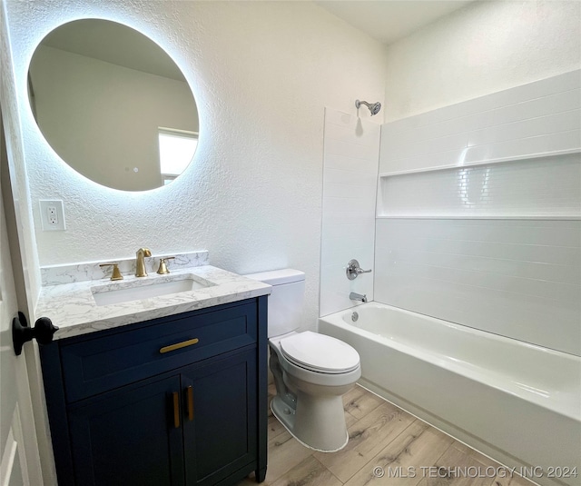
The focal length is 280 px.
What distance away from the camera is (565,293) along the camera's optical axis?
5.28 feet

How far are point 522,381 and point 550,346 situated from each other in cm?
28

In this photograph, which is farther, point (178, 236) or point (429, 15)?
point (429, 15)

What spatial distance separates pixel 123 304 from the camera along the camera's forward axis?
90 cm

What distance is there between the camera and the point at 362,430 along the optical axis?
156 centimetres

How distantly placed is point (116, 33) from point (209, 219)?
91 centimetres

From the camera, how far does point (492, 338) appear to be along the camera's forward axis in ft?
6.08

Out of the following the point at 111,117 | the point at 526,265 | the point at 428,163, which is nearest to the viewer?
the point at 111,117

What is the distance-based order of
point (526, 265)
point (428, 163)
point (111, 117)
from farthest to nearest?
point (428, 163), point (526, 265), point (111, 117)

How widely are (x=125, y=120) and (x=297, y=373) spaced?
58.4 inches

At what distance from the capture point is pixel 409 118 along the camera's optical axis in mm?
2223

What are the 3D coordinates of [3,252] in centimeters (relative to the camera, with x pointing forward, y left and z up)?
(48, 49, -2)

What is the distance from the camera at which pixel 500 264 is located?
5.99 feet

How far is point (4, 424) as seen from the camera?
0.41 meters

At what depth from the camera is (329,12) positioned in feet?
6.40

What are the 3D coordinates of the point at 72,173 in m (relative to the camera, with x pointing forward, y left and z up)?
(1.18, 0.93, 0.29)

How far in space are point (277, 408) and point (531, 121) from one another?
2325 millimetres

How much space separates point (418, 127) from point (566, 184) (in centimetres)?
100

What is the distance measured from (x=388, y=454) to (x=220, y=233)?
1459 millimetres

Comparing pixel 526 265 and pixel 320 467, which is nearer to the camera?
pixel 320 467

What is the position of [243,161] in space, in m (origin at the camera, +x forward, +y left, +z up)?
(1.65, 0.28, 0.49)

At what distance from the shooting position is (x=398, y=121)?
2.29 metres

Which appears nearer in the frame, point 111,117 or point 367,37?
point 111,117
